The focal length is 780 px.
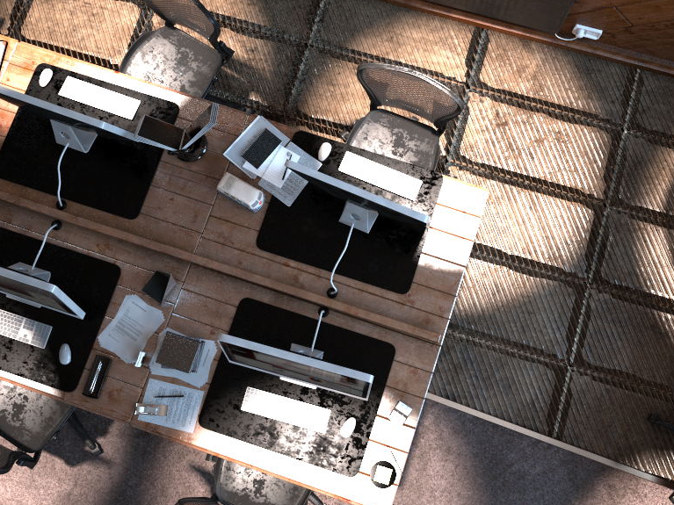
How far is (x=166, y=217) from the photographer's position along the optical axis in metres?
4.16

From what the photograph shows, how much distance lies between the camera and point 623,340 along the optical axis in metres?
4.67

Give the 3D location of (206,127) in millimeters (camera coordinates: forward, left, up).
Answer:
(3853, 647, 617)

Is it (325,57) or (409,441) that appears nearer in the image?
(409,441)

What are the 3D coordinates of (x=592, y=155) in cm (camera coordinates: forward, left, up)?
(488, -162, 61)

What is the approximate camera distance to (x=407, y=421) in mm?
3934

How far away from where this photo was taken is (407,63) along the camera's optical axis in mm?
5034

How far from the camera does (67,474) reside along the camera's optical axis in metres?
4.69

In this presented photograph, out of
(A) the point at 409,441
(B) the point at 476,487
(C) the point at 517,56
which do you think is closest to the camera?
(A) the point at 409,441

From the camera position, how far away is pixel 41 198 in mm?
4213

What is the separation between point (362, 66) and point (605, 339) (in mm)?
2224

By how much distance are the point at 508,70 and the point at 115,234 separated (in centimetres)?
267

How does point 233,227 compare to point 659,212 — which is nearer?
point 233,227

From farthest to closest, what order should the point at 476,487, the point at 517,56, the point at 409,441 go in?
the point at 517,56
the point at 476,487
the point at 409,441

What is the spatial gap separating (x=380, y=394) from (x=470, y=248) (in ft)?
2.90

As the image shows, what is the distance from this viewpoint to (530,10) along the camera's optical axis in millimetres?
4616

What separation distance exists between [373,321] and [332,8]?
2310mm

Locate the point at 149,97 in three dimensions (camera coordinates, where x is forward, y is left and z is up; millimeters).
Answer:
(4277, 1025, 853)

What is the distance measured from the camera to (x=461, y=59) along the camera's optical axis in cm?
503

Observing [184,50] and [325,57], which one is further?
[325,57]

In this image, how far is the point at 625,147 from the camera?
488 centimetres

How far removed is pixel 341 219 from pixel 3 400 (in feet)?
6.86

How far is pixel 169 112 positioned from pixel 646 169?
9.65 feet
